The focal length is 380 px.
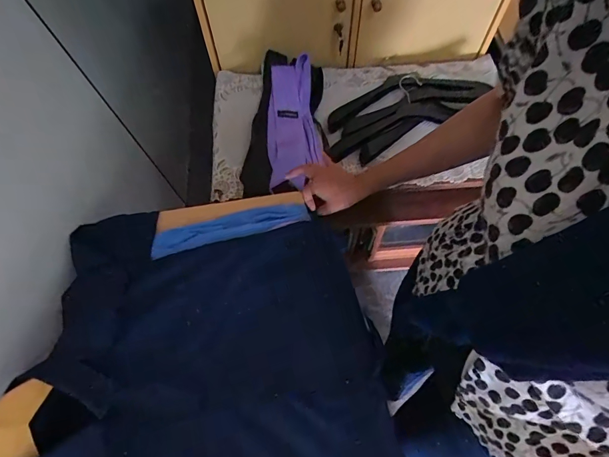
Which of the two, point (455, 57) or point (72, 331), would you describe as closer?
point (72, 331)

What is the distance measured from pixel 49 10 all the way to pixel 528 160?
0.73 meters

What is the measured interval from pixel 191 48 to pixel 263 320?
1.823 feet

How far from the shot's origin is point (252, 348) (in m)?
0.62

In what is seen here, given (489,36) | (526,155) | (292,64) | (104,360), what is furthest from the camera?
(489,36)

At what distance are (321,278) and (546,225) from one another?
46.0 cm

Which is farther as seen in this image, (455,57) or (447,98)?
(455,57)

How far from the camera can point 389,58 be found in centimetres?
102.2

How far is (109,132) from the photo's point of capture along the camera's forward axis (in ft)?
3.02

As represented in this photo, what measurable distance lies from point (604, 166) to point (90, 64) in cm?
83.5

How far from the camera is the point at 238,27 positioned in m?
0.84

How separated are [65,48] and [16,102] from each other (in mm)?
190

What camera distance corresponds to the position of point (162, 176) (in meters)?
1.11

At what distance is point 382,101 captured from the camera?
92.7 cm

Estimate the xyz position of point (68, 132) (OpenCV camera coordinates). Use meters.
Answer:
(-0.541, -0.220, 0.880)

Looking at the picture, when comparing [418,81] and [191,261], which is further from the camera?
[418,81]

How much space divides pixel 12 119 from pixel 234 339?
0.67m

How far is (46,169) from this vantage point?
0.92 meters

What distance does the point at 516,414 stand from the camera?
1.227ft

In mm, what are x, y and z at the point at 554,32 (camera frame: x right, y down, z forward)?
(138, -108, 212)

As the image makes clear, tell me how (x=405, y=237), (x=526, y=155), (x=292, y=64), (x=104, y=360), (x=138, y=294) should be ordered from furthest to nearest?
(x=405, y=237) > (x=292, y=64) > (x=138, y=294) > (x=104, y=360) > (x=526, y=155)

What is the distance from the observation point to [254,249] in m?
0.67

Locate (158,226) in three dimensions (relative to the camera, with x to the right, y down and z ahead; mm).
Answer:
(-260, -3, 683)
